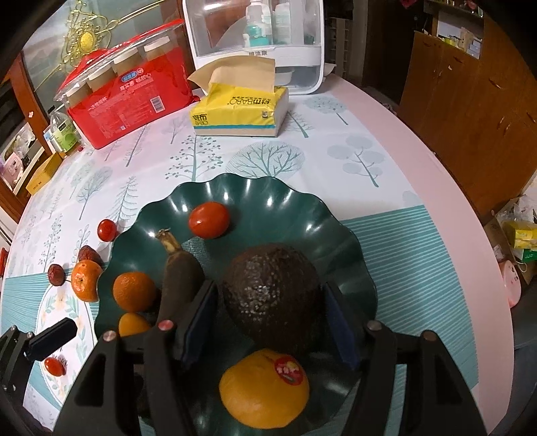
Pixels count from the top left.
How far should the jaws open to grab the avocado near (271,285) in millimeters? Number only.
54
